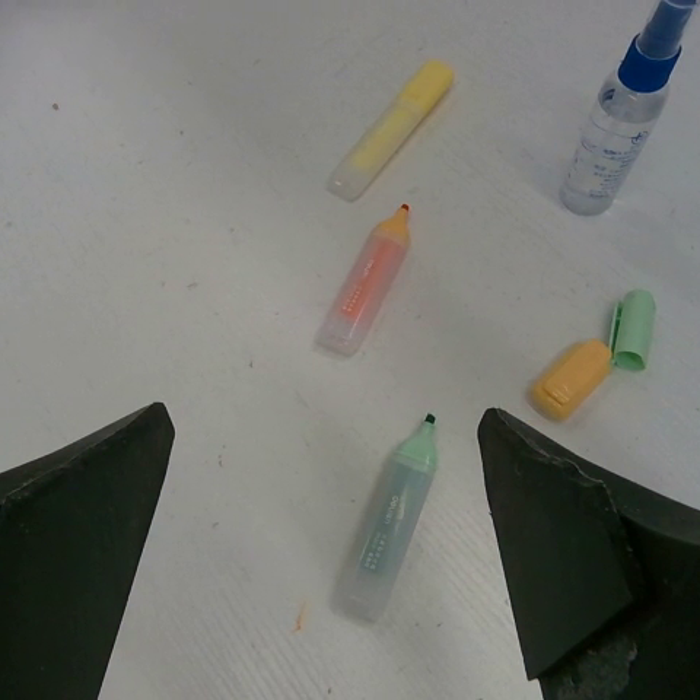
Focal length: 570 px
gripper approach distance the mint-green marker @ x=413, y=463: 2.3 inches
gripper approach distance the yellow marker @ x=429, y=83: 11.7 inches
gripper approach distance the bottle @ x=633, y=94: 7.3 inches
